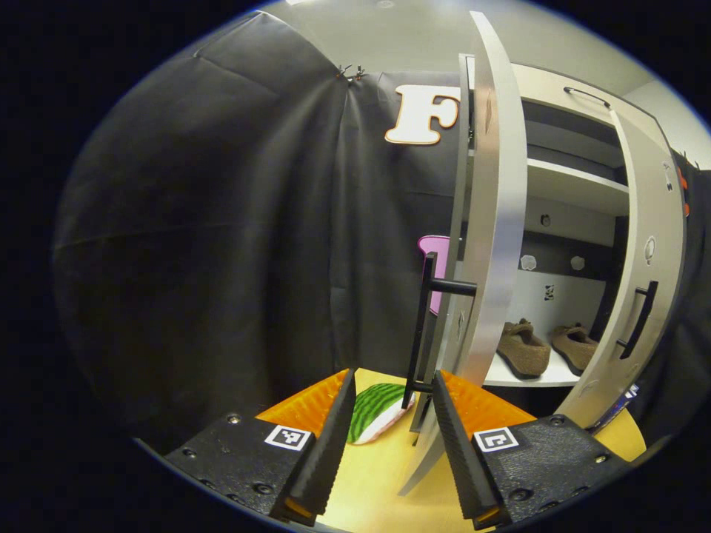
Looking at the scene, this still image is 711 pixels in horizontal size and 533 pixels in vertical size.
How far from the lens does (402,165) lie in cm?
63.6

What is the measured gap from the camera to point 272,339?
54.5 centimetres

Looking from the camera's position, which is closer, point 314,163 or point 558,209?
point 558,209

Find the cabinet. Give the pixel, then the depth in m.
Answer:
[576,185], 0.260 m

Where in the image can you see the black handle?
(419, 333)

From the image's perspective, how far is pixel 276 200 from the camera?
1.743 ft

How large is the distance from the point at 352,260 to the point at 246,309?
0.382 metres

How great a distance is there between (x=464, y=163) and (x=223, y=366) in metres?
0.625

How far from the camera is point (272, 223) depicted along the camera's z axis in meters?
0.531

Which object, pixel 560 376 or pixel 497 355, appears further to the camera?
pixel 497 355

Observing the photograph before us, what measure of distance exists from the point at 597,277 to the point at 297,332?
2.738 feet

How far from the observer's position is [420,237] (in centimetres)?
65.3

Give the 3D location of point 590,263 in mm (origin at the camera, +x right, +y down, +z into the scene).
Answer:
(573, -11, 368)

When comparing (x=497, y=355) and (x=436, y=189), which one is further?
(x=436, y=189)

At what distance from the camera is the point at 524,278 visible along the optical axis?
44.8 cm

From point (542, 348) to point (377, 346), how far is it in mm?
574

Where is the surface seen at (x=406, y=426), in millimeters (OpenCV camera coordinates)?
(110, 475, 473)

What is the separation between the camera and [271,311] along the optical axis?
1.793ft

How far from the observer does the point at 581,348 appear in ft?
0.832
